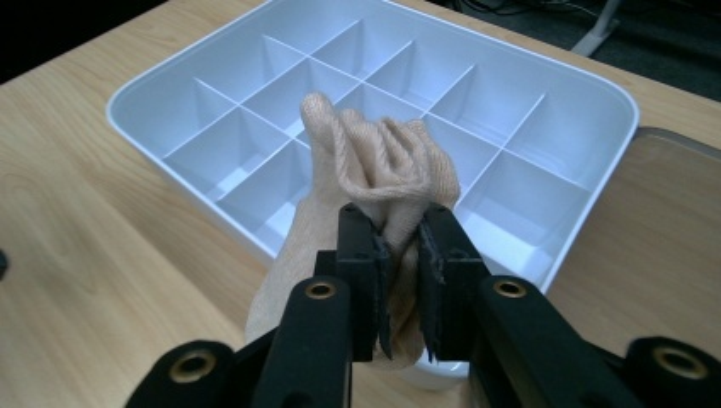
Operator: Say whether pixel [296, 80] sits closer to the lens than pixel [699, 38] does.
Robot: yes
Operator: Say whether pixel [177, 203] sits closer to the lens than pixel [572, 218] does.
Robot: no
Operator: Say whether the white tray at [153, 135] sits closer to the lens than pixel [119, 51] does.
Robot: yes
Operator: Say whether pixel [655, 133] sits closer to the lens than pixel [510, 254] does.
Robot: no
